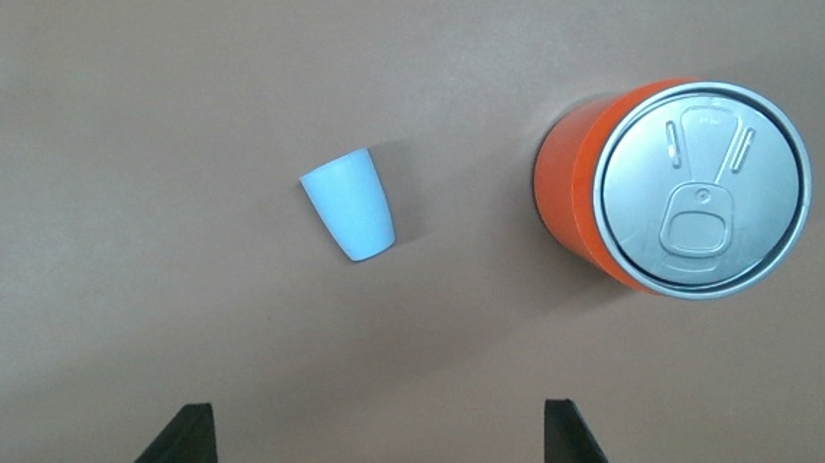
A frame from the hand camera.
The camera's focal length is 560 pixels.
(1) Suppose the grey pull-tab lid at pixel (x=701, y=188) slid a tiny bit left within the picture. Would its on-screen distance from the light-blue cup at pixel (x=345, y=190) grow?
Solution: no
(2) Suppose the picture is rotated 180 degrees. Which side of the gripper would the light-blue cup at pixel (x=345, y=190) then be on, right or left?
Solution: right
